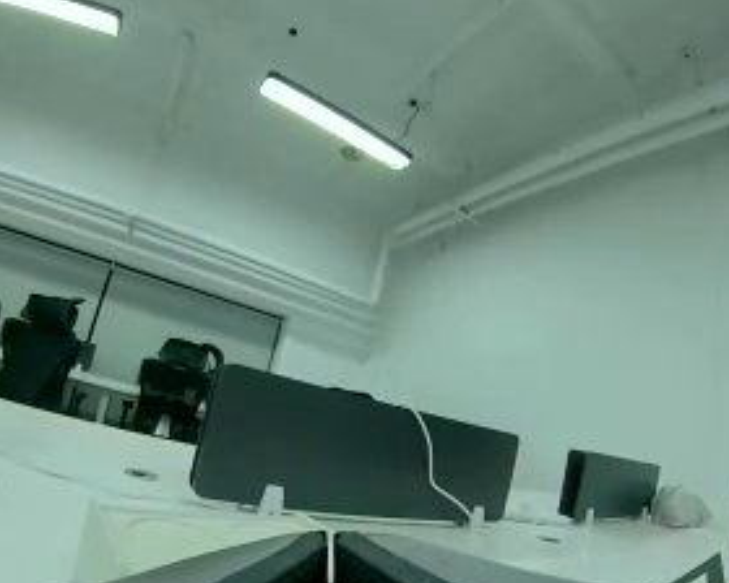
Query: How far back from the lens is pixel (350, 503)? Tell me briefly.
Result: Its depth is about 0.69 m.
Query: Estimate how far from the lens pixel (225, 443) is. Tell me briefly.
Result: Around 0.59 m.
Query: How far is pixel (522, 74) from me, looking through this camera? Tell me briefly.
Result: 2.56 m or so.
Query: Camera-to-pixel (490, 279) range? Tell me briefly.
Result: Roughly 3.22 m.
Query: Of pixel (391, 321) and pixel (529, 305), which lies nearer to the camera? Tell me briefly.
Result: Pixel (529, 305), by the look of it.
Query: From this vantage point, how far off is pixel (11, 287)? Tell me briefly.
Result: I'd say 2.70 m.
